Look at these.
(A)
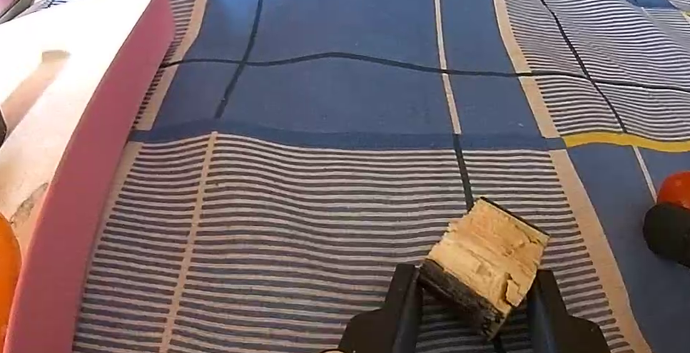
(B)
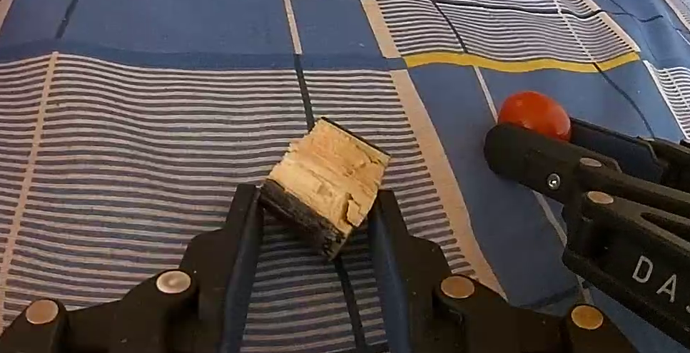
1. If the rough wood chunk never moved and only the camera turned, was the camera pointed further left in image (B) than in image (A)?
no
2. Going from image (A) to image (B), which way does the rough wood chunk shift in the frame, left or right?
left
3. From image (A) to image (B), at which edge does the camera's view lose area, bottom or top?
top
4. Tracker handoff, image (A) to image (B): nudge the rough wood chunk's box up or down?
up
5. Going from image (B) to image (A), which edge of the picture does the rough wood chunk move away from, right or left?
left
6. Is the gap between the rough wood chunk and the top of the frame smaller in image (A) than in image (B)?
no
